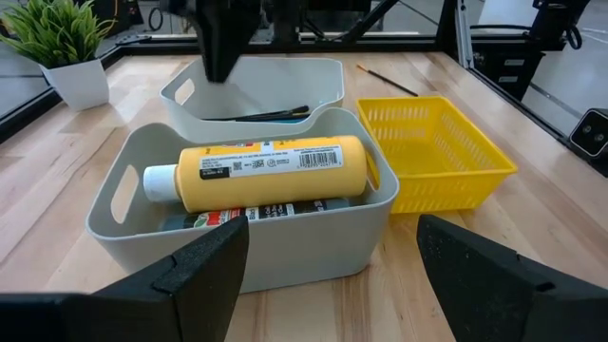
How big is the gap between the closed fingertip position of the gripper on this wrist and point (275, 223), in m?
0.08

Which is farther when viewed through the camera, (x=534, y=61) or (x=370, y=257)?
(x=534, y=61)

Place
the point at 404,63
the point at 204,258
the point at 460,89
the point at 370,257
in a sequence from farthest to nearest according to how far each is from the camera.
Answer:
the point at 404,63
the point at 460,89
the point at 370,257
the point at 204,258

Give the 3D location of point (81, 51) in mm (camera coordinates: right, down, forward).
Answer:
(-315, -170, 425)

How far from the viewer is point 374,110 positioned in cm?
37.1

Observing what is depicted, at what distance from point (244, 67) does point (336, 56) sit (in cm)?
30.4

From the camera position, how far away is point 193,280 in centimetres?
6.5

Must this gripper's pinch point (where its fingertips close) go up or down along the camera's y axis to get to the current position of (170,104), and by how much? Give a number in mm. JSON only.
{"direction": "up", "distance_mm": 91}

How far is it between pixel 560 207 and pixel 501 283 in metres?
0.32

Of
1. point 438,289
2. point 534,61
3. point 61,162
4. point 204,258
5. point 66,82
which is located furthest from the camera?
point 534,61

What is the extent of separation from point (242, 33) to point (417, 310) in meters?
0.30

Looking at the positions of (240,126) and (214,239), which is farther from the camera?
(240,126)

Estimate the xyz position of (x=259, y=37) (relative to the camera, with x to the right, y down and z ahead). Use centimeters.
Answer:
(-10.6, -30.8, 69.1)

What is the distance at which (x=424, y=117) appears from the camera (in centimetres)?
37.9

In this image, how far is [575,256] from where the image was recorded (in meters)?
0.26

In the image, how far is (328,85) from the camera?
0.41 meters

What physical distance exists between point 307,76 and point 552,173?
1.045 feet

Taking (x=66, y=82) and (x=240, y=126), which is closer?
(x=240, y=126)

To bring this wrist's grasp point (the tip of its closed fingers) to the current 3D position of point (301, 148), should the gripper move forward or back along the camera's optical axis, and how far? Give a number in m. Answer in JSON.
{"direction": "forward", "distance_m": 0.118}

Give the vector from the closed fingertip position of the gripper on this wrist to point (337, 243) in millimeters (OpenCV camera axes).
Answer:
(11, 28, 98)

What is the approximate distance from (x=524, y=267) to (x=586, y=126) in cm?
41.7

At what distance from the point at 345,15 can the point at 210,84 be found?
29.37 inches

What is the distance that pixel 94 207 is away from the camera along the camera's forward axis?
188 millimetres

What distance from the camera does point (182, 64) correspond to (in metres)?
0.63

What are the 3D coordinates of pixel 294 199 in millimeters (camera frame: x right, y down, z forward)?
(-9, 19, 228)

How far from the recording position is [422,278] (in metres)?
0.24

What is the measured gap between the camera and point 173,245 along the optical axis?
0.18 meters
